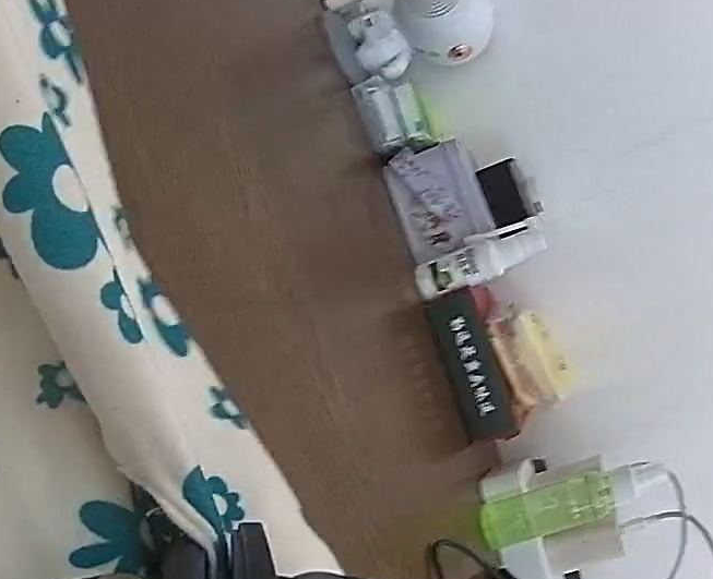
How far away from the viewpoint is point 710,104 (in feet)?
2.043

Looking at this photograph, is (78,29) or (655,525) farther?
(655,525)

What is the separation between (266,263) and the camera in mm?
318

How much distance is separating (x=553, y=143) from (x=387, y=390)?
33.5 centimetres

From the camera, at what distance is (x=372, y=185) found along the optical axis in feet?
1.868

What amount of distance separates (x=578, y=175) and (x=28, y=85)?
585mm

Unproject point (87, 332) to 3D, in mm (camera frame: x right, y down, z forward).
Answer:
(-40, 6, 119)

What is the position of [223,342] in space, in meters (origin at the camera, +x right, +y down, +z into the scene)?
(-0.042, 0.017, 0.259)

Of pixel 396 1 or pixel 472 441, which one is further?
pixel 396 1

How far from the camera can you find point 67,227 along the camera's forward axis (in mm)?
119

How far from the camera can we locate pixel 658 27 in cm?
63.5

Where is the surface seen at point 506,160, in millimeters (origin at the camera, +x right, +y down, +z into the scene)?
(115, -98, 612)

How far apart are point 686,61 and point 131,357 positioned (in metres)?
0.629

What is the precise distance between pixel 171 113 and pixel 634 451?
496 mm

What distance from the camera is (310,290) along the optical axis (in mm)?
359

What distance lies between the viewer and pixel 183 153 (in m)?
0.283

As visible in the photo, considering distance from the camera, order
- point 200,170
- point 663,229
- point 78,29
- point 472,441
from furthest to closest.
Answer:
point 663,229 > point 472,441 > point 200,170 > point 78,29

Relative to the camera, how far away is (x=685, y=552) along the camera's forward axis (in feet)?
2.025

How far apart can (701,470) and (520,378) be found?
0.181 m

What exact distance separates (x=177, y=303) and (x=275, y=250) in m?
0.100

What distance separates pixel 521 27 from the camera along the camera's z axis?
2.187ft

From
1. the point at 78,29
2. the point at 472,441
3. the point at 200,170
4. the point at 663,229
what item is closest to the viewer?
the point at 78,29
